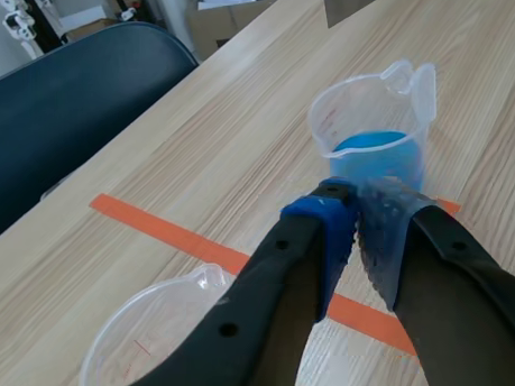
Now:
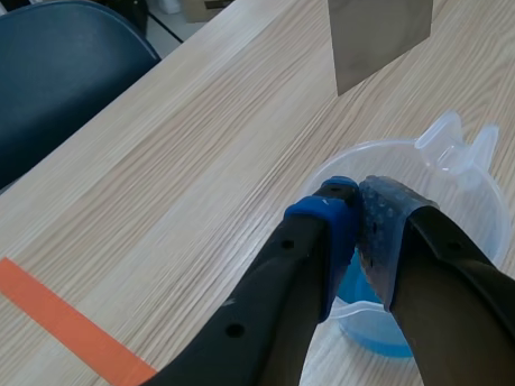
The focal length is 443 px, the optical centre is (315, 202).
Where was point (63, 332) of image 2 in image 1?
[150, 229]
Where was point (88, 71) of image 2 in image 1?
[145, 74]
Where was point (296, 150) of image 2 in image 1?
[306, 112]
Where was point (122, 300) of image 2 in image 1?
[190, 208]
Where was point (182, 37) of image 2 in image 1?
hidden
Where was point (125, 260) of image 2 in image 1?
[188, 187]
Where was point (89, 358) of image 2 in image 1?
[171, 241]
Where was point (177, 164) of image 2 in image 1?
[220, 128]
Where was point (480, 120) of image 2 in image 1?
[437, 83]
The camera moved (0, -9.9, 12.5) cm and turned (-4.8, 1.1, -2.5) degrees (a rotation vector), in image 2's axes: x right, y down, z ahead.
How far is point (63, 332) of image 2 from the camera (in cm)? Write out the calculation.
In image 1: (150, 229)
Lens distortion: small
With the camera's turn undone = (150, 229) rotated by (4.8, -1.1, 2.5) degrees = (140, 184)
Parallax in y = 184 - 332 = -148 px
Pixels from centre = 184 - 202 = -18 px
Depth = (focal length * move down - pixels from centre * move ahead) / parallax = (443 * (-9.9) - (-18) * 12.5) / (-148) = (-4385.7 - (-225)) / (-148) = -4160.7 / (-148) = 28.1 cm
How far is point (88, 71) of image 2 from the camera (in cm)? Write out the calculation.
In image 1: (145, 74)
Lens distortion: small
With the camera's turn undone = (145, 74) rotated by (4.8, -1.1, 2.5) degrees = (137, 24)
Parallax in x = 137 - 88 = 49 px
Pixels from centre = 137 - 315 = -178 px
Depth = (focal length * move right - pixels from centre * move ahead) / parallax = (443 * 0 - (-178) * 12.5) / 49 = (0 - (-2225)) / 49 = 2225 / 49 = 45.4 cm
